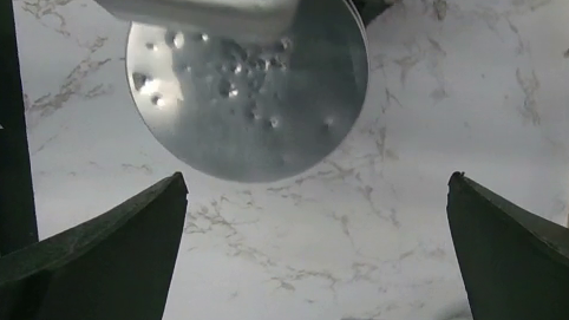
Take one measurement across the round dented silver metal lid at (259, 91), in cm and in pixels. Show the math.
Physical size ≈ 8.2 cm
Edge pixels: (140, 113), (367, 72)
Size in the image = sqrt((367 - 140)^2 + (113 - 72)^2) = 231 px
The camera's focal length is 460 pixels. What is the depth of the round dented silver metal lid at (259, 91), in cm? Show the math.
Distance from the camera = focal length * physical size / size in the image = 460 * 8.2 / 231 = 16.3 cm
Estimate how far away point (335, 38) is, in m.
0.156
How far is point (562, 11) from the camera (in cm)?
25.7
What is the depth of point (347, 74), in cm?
16.1
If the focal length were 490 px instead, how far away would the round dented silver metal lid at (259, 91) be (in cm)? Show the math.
Distance from the camera = focal length * physical size / size in the image = 490 * 8.2 / 231 = 17.4 cm
